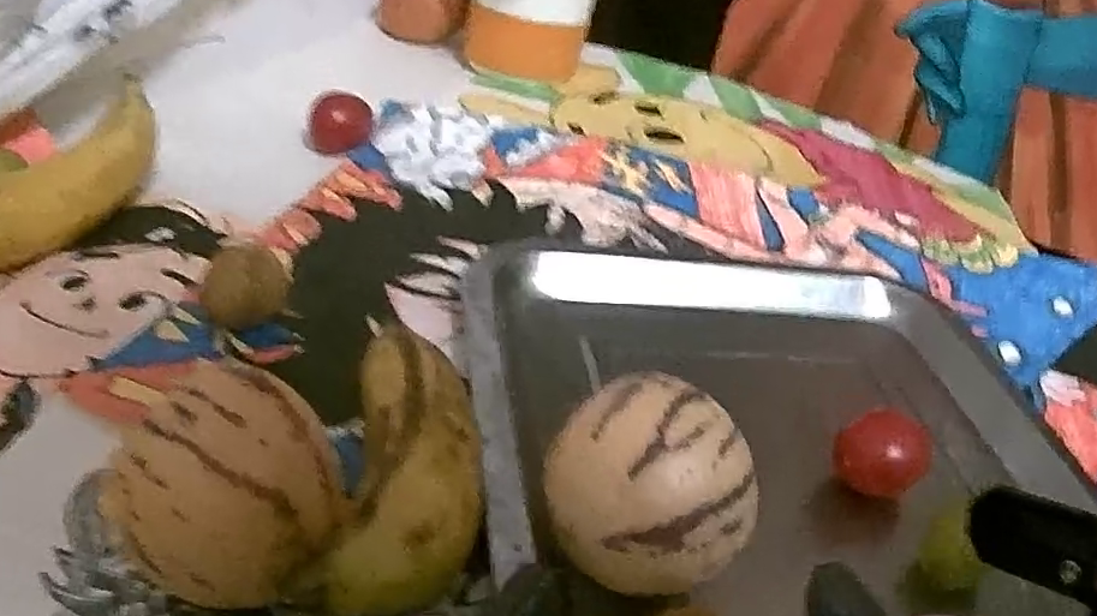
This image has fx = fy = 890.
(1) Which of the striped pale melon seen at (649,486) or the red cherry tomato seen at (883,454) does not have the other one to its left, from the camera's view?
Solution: The striped pale melon.
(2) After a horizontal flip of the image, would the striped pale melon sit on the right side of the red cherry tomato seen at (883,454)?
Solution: Yes.
